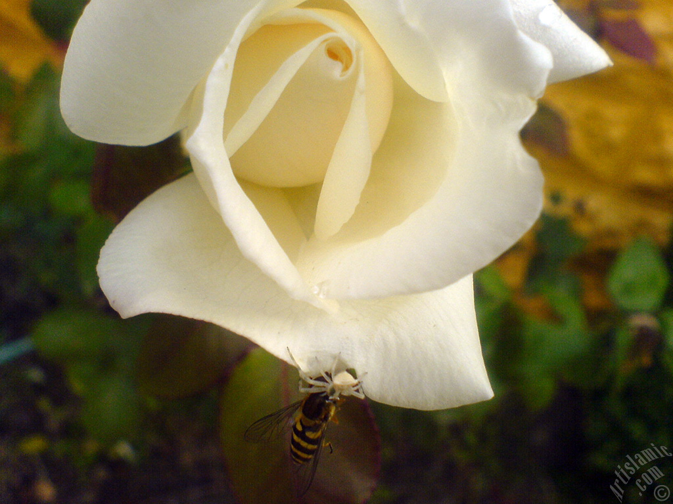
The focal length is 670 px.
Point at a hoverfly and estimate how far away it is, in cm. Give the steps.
Location: (307, 420)
Edge pixels: (295, 487), (336, 359)
Apparent size = √((336 - 295)² + (487 - 359)²) = 134 px
Actual size ≈ 1.8 cm
Depth = focal length × actual size / apparent size = 670 × 1.8 / 134 = 9.0 cm
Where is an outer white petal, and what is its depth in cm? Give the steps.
Location: (259, 310)
Edge pixels: (109, 240), (488, 385)
Apparent size = √((488 - 109)² + (385 - 240)²) = 406 px
Actual size ≈ 4.4 cm
Depth = focal length × actual size / apparent size = 670 × 4.4 / 406 = 7.3 cm
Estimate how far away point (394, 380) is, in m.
0.070
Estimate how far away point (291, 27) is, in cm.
7.5
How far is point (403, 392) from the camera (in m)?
0.070
